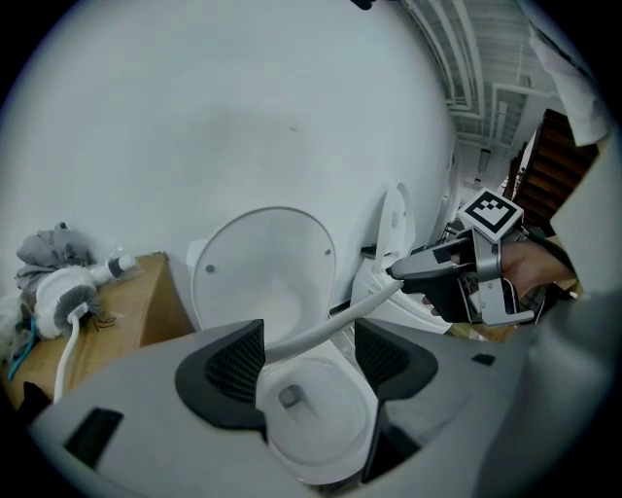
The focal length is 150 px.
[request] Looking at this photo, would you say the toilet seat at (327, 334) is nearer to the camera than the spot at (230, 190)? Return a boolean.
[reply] True
